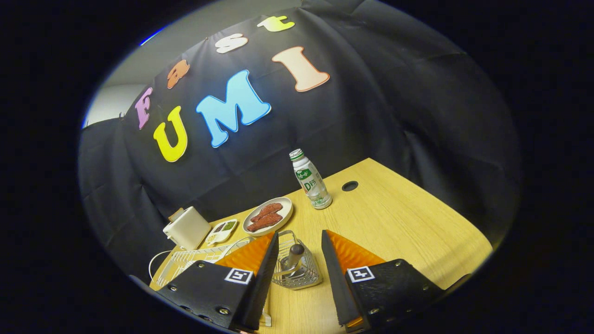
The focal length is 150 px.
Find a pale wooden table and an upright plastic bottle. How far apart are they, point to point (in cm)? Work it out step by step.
Pale wooden table: at (394, 222), depth ≈ 23.8 cm
Upright plastic bottle: at (312, 180), depth ≈ 38.0 cm
Gap in the image plane ≈ 17.7 cm
Depth gap = 38.0 − 23.8 = 14.2 cm
Total distance = √(gap in the image plane² + depth gap²) = √(17.7² + 14.2²) = 22.7 cm
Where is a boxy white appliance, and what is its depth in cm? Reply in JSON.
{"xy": [186, 228], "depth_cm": 47.5}
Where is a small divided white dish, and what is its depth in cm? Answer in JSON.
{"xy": [222, 231], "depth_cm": 51.7}
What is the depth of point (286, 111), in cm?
56.9
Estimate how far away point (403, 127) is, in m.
0.539
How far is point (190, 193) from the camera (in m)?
0.691
